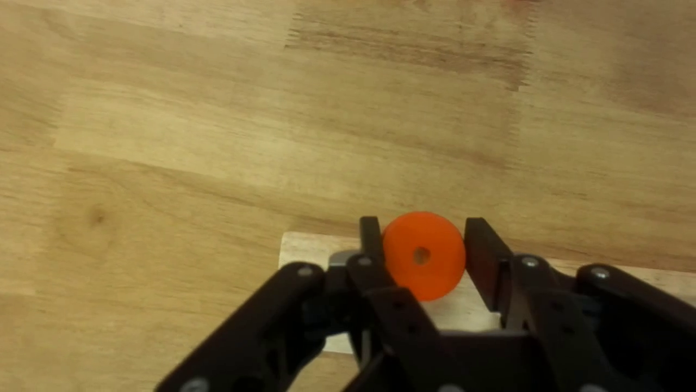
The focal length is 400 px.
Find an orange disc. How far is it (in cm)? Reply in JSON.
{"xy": [421, 237], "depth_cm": 16.8}
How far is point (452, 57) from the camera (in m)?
0.221
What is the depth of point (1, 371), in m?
0.193
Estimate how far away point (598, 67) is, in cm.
22.1
